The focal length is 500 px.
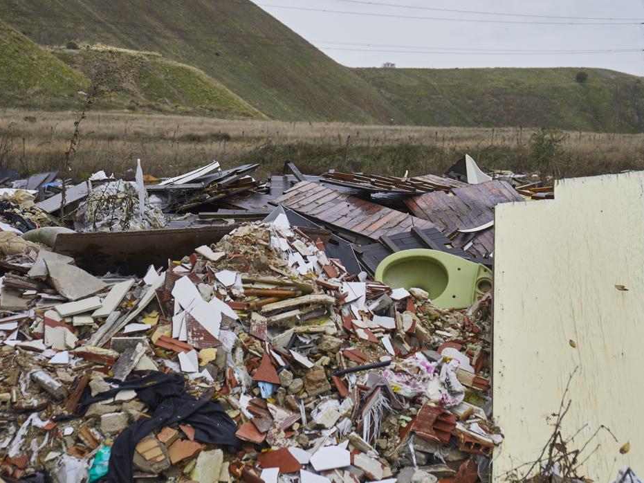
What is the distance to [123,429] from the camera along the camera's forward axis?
10.1 ft

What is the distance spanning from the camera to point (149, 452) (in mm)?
2903

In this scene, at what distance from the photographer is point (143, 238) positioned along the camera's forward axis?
5479 millimetres

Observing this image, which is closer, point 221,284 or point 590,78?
point 221,284

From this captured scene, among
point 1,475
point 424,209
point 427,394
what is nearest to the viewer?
point 1,475

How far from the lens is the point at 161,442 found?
2.98 m

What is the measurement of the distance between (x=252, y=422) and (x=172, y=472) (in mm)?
566

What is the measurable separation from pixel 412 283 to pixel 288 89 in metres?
53.6

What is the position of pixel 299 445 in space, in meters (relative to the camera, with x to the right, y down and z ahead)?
(-0.14, 1.31, 3.25)

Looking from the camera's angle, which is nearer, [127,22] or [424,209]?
[424,209]

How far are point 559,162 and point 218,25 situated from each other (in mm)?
57958

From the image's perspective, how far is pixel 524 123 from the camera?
54205mm

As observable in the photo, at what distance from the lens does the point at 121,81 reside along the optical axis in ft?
30.9

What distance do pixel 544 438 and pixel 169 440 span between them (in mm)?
2334

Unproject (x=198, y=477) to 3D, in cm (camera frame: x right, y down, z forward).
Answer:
(-70, 135, 292)

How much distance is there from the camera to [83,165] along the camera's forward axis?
40.7ft

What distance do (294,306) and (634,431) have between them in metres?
2.59

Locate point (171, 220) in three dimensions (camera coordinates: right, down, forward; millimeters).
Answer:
(-2276, -321, 7809)

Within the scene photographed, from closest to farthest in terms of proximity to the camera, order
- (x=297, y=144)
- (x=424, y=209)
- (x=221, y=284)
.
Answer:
(x=221, y=284), (x=424, y=209), (x=297, y=144)

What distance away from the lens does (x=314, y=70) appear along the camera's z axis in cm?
6331

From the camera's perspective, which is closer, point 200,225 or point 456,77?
point 200,225

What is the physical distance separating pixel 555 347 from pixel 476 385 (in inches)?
25.6

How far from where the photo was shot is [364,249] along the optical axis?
626 centimetres
